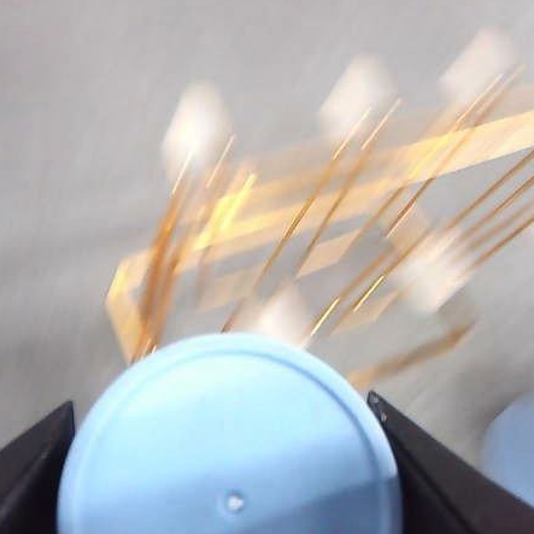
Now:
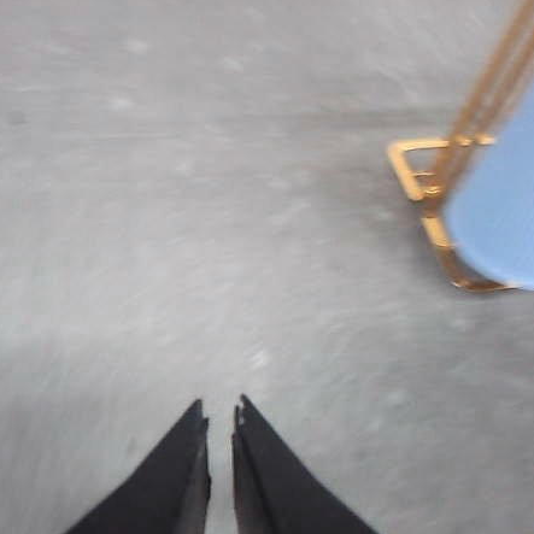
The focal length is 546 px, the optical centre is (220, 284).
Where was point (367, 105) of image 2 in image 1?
[75, 235]
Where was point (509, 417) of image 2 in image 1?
out of view
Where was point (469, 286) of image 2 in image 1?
hidden
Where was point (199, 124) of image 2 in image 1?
out of view
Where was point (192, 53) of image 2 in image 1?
out of view
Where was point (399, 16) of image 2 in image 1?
[110, 96]
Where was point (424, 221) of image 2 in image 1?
hidden
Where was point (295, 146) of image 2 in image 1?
out of view
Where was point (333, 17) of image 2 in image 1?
[32, 109]
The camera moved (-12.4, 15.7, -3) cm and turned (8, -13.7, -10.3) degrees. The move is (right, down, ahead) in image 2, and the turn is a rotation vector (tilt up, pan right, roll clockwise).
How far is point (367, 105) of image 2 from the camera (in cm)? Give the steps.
Match in image 1: (75, 235)
Lens distortion: small
Corrected for the turn = (75, 235) rotated by (-8, 13.7, 10.3) degrees = (213, 299)
Parallax in y = 299 - 105 = 194 px
Pixels from centre = 299 - 284 = 15 px
Depth = (focal length * move down - pixels from centre * move ahead) / parallax = (546 * 15.7 - 15 * (-3)) / 194 = (8572.2 - (-45)) / 194 = 8617.2 / 194 = 44.4 cm
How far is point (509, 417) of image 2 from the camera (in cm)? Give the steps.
Match in image 1: out of view, so can't triangulate
Depth by eye ~ 30.4 cm
